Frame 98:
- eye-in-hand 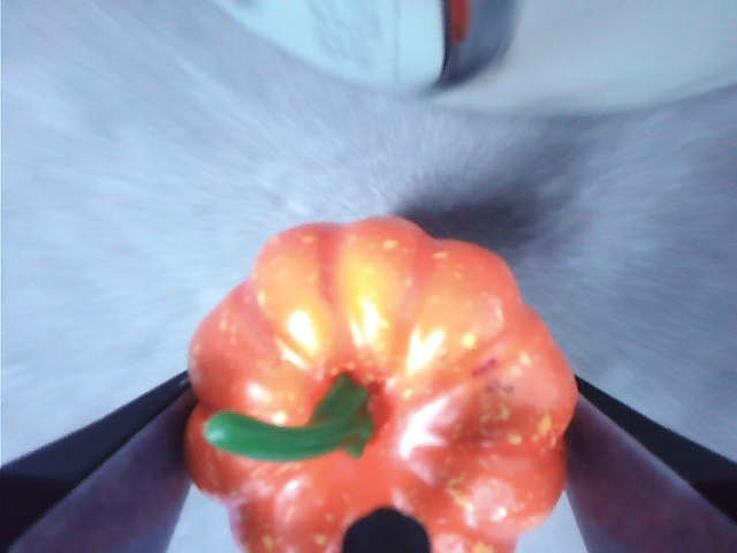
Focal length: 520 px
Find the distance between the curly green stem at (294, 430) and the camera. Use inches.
Around 3.0 in.

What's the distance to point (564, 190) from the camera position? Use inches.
Around 6.5 in.

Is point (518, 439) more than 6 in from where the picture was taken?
No.

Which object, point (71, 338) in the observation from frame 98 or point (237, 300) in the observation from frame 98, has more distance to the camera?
Point (71, 338) in the observation from frame 98.

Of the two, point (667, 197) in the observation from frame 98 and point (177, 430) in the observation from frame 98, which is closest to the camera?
Point (177, 430) in the observation from frame 98.

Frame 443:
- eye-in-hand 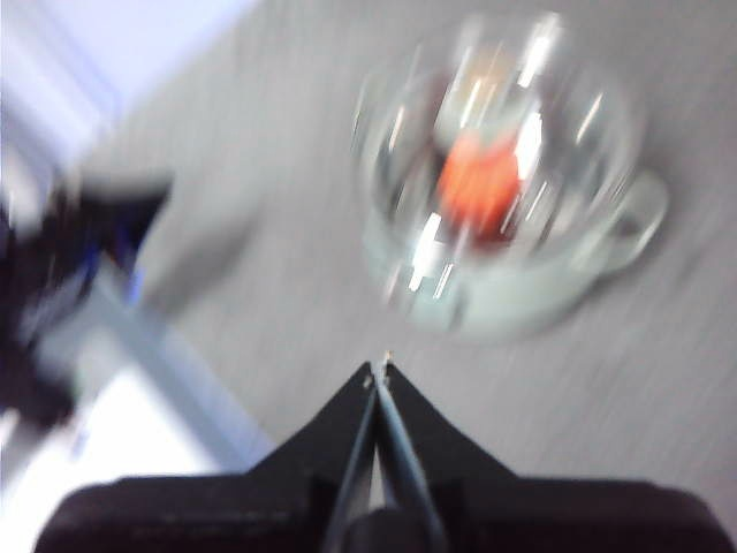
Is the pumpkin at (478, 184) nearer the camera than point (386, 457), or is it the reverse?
Point (386, 457).

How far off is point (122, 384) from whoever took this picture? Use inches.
Around 22.8 in.

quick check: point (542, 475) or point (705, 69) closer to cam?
Point (542, 475).

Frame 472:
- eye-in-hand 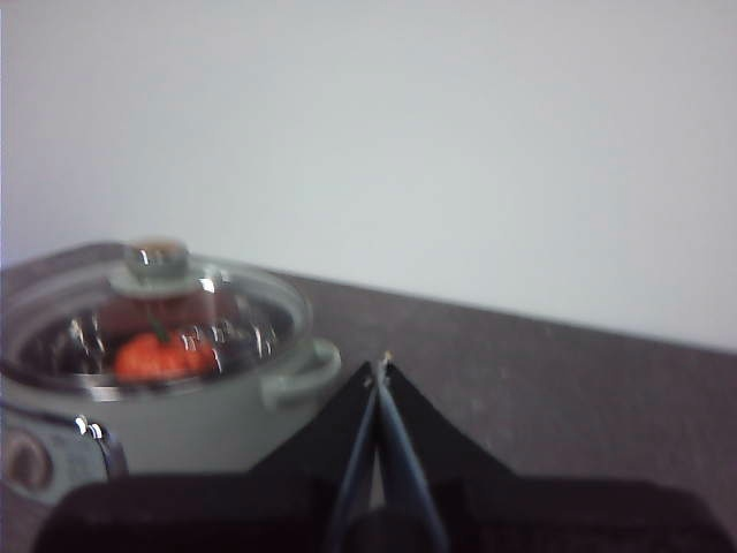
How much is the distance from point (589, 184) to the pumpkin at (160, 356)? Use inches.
Around 22.9 in.

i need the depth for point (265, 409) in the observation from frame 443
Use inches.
Around 21.0 in.

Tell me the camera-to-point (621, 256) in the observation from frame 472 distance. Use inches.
Around 28.8 in.

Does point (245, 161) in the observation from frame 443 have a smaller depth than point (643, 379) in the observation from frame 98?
No.

